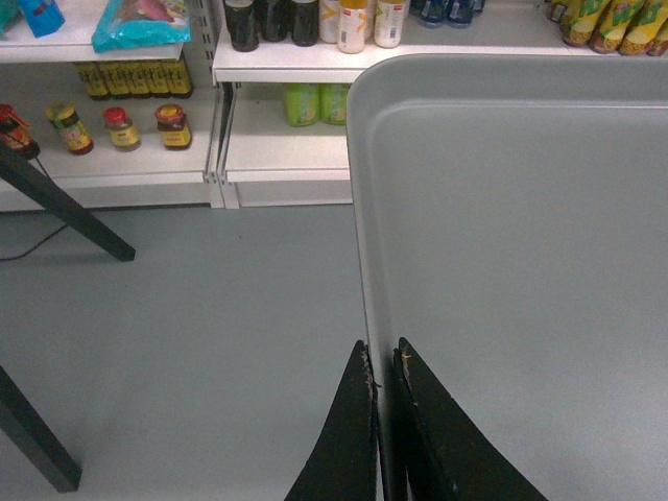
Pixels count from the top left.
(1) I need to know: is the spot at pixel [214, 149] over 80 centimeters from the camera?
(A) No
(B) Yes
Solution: B
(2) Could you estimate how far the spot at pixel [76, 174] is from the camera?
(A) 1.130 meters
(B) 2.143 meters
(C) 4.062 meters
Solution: A
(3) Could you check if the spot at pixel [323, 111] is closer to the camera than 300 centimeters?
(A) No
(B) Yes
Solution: B
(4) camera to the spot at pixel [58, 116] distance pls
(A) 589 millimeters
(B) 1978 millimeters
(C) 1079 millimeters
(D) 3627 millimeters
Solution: C
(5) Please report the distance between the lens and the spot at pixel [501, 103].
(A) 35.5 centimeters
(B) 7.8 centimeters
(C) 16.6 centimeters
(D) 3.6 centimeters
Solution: C
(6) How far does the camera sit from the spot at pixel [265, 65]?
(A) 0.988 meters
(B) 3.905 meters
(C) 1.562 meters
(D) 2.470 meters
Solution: A
